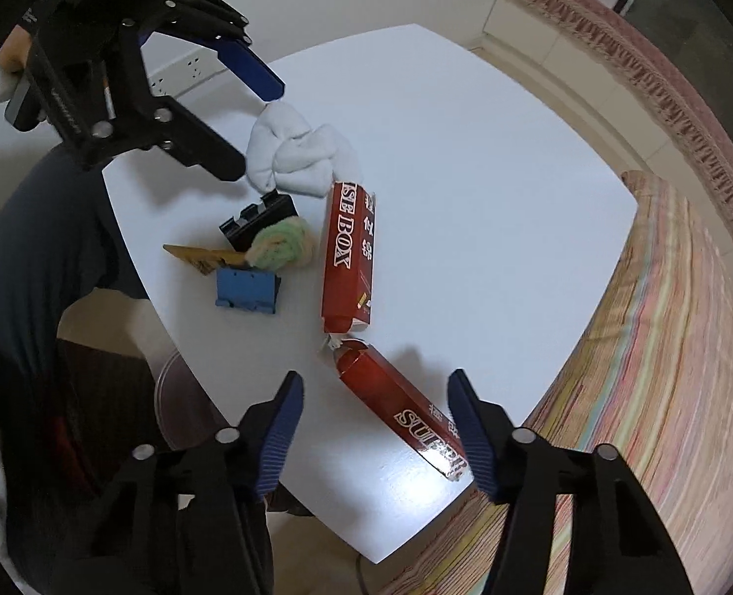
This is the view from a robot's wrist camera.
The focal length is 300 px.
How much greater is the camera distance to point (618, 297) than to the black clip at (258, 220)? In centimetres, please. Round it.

20 centimeters

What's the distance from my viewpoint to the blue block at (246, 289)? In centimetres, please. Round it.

14 centimeters

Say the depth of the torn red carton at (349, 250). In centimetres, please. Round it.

15 centimeters

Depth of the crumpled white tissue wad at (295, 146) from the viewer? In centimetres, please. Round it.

15 centimeters

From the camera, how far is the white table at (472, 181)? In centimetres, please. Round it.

19 centimeters

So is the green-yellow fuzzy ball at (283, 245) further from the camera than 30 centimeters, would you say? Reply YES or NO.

NO

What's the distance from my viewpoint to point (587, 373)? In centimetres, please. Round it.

30 centimeters

